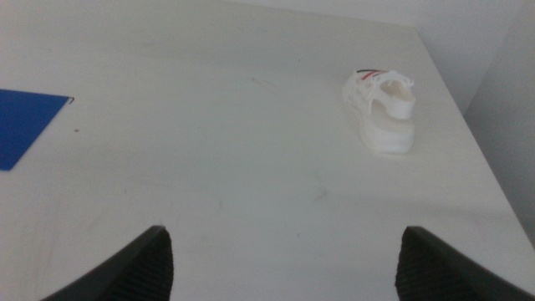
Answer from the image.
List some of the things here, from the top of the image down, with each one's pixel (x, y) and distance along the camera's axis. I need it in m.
white shoe: [382, 103], 0.365 m
blue mat: [23, 115], 0.348 m

